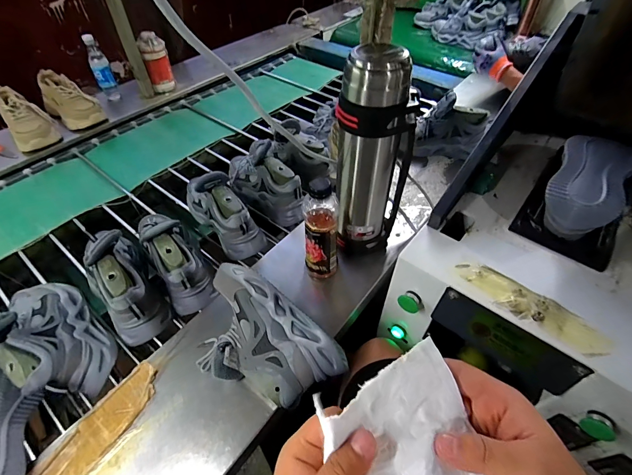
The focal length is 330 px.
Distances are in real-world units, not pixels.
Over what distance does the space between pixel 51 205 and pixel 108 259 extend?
1.542 feet

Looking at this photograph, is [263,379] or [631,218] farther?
[631,218]

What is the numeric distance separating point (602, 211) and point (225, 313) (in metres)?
0.651

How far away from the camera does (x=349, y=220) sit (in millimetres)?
681

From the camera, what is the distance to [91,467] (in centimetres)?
48.1

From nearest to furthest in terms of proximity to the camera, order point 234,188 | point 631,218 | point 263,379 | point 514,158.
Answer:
point 263,379 < point 631,218 < point 514,158 < point 234,188

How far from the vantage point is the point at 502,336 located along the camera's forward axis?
0.500 m

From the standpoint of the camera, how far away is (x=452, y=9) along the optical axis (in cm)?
169.7

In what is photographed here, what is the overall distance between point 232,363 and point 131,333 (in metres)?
0.210

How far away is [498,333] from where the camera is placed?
50.2 cm

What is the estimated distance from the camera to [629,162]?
547 millimetres

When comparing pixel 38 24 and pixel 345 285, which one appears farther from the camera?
pixel 38 24

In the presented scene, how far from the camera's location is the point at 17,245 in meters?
0.796

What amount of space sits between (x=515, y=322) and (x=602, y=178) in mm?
281

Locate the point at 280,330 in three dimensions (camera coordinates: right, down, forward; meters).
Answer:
(-0.057, 0.150, 0.532)

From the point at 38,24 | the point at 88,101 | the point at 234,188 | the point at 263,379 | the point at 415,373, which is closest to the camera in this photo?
the point at 415,373

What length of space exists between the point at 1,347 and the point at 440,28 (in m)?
1.994

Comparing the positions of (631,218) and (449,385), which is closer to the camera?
(449,385)

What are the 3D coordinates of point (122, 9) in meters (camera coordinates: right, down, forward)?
(-0.603, -0.711, 1.029)

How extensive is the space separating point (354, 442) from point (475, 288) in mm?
384

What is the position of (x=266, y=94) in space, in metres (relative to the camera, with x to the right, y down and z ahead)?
(-0.200, -0.580, 1.340)

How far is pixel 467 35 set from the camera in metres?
1.554

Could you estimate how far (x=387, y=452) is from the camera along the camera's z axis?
206 millimetres
